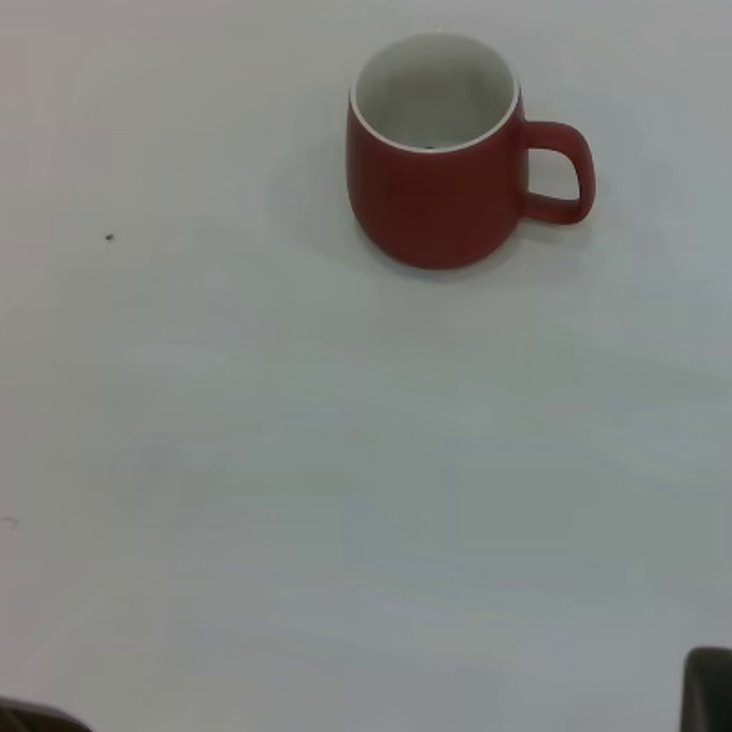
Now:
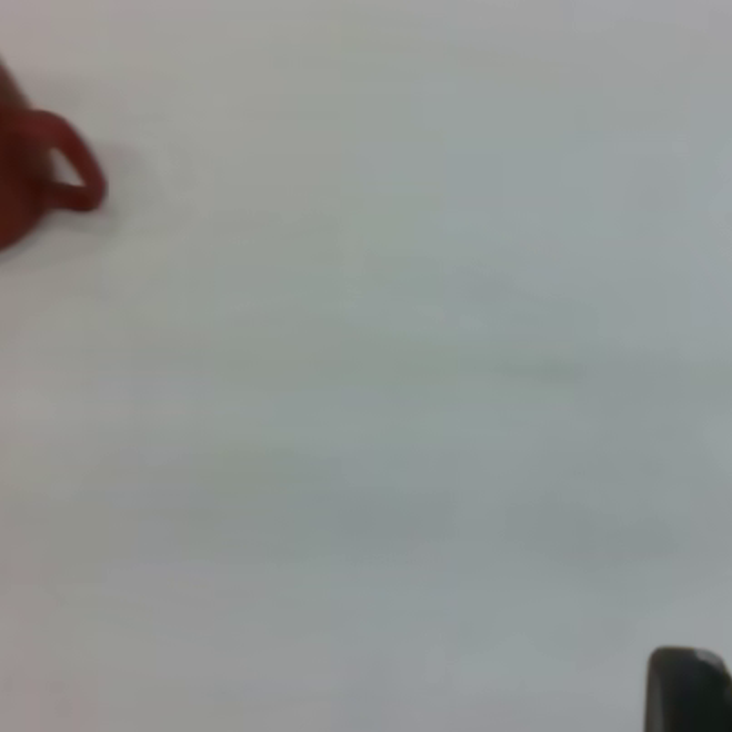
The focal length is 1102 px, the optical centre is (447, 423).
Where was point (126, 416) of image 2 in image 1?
[264, 374]
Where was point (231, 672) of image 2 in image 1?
[341, 635]
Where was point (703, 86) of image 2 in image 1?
out of view
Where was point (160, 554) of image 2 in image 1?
[284, 512]
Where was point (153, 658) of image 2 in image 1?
[267, 610]
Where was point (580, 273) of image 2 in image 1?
[727, 285]
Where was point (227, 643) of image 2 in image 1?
[340, 606]
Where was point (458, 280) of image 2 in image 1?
[602, 278]
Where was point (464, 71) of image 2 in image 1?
[630, 71]
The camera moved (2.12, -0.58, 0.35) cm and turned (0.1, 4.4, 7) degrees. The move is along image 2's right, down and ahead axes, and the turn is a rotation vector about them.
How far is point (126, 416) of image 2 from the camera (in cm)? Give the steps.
In image 1: (264, 374)
Lens distortion: small
Without the rotation = (264, 374) rotated by (-0.1, -4.4, -7) degrees = (171, 403)
Shift in x = 171 - 126 = 45 px
Pixels from centre = 171 - 447 = -276 px
Depth = (focal length * move right - pixels from centre * move ahead) / shift = (1102 * 2.12 - (-276) * 0.35) / 45 = (2336.24 - (-96.6)) / 45 = 2432.84 / 45 = 54.1 cm
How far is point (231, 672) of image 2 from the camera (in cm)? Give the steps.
In image 1: (341, 635)
Lens distortion: small
Without the rotation = (341, 635) rotated by (-0.1, -4.4, -7) degrees = (282, 656)
Shift in x = 282 - 231 = 51 px
Pixels from centre = 282 - 447 = -165 px
Depth = (focal length * move right - pixels from centre * move ahead) / shift = (1102 * 2.12 - (-165) * 0.35) / 51 = (2336.24 - (-57.75)) / 51 = 2393.99 / 51 = 46.9 cm
